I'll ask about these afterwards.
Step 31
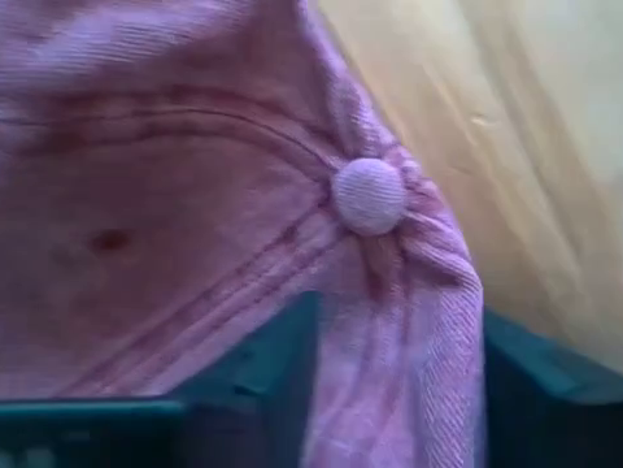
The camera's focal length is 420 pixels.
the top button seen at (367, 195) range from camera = 10 cm
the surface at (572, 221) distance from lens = 10 cm
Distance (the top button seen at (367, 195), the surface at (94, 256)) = 8 cm
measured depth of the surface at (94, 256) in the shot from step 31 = 13 cm
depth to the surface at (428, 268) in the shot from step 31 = 10 cm
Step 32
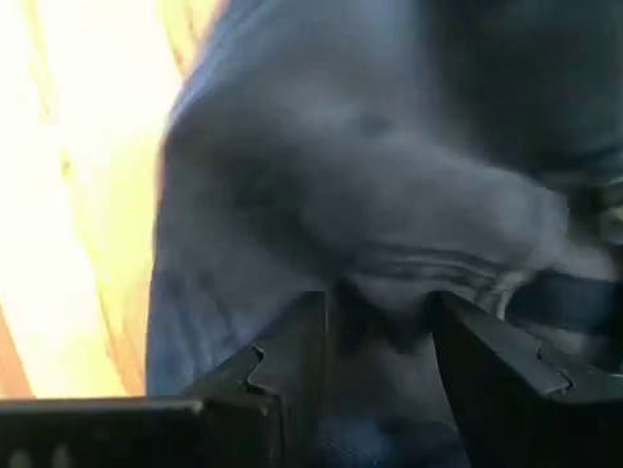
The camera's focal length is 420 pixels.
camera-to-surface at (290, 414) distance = 6 cm
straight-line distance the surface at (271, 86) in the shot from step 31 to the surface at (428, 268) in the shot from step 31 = 6 cm
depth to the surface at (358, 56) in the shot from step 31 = 11 cm
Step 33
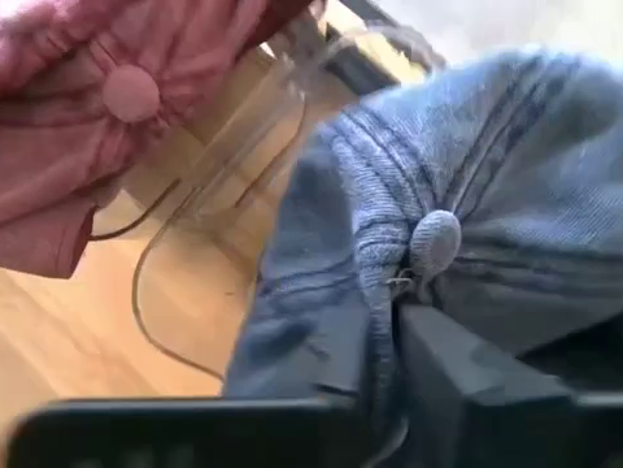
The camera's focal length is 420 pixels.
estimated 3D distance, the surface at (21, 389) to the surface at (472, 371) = 32 cm
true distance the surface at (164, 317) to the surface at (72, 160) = 16 cm
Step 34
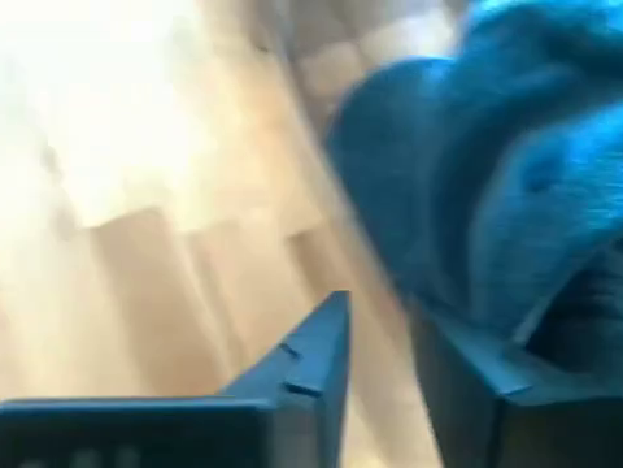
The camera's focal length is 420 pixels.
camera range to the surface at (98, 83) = 25 cm
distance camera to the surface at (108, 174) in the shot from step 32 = 15 cm
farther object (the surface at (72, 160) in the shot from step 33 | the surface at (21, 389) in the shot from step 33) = the surface at (21, 389) in the shot from step 33
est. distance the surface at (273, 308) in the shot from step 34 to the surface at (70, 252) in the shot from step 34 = 11 cm
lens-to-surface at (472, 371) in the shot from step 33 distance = 6 cm
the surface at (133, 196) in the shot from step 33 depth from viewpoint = 30 cm
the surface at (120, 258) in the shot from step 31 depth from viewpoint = 13 cm
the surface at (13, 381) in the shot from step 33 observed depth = 29 cm
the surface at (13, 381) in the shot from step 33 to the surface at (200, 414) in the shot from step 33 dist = 33 cm
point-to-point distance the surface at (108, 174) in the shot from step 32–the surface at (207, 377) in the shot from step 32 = 11 cm
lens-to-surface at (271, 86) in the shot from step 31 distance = 11 cm
